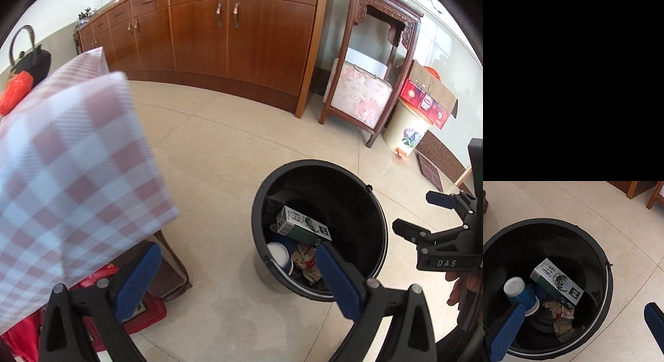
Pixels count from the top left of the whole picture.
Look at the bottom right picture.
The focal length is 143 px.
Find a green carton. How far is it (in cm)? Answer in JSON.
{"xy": [557, 282], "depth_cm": 32.8}
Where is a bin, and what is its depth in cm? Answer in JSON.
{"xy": [540, 287], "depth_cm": 35.7}
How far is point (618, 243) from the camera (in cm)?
55.3
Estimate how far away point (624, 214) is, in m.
0.64
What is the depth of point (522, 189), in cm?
66.5
